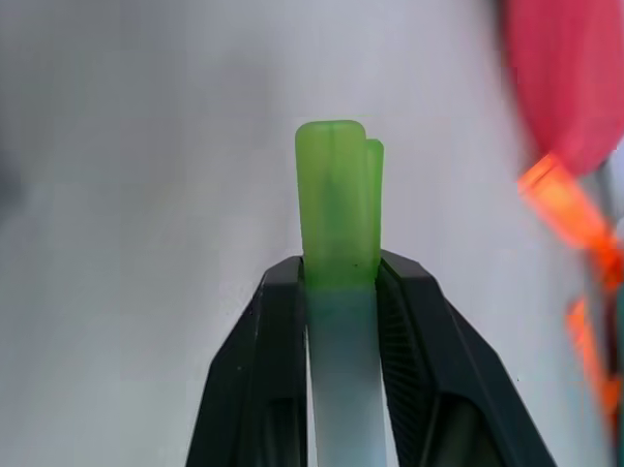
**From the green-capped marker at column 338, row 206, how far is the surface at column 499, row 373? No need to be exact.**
41 mm

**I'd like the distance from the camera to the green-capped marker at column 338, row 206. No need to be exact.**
83 mm

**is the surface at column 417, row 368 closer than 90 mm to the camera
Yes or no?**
yes

